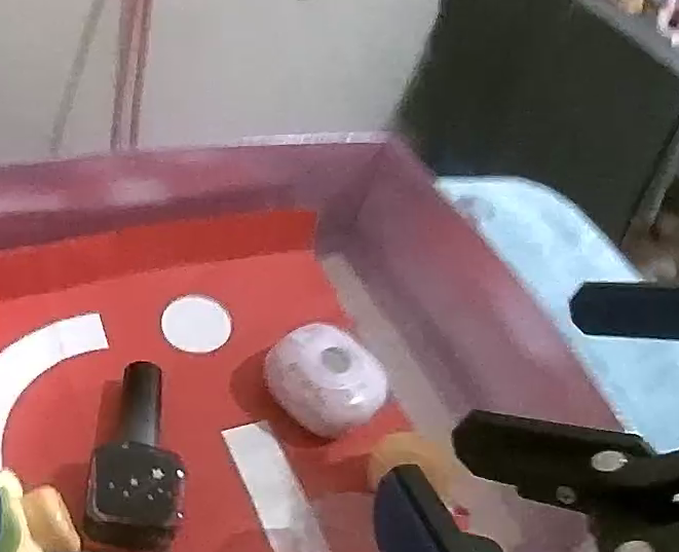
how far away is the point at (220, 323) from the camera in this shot approximately 29.1 centimeters
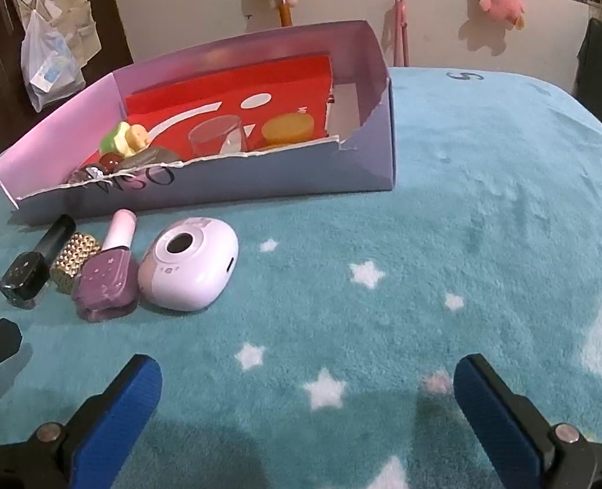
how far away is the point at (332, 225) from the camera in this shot approximately 18.9 centimeters
